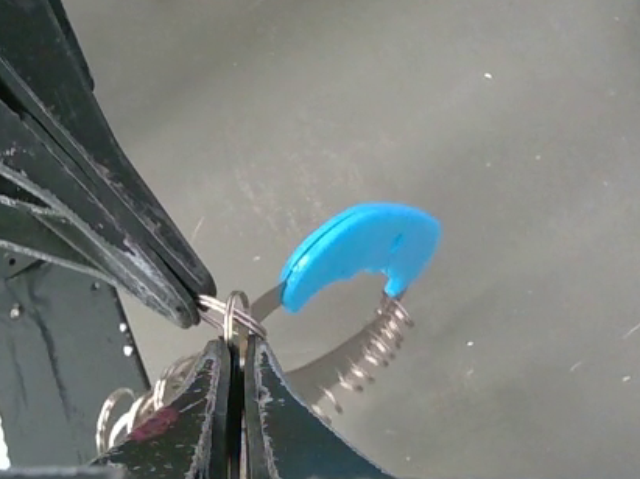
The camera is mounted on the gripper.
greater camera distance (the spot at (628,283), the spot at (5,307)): the spot at (5,307)
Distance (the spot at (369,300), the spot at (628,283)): 13.9 cm
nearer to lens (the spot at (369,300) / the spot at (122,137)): the spot at (369,300)
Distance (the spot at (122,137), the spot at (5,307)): 15.5 cm
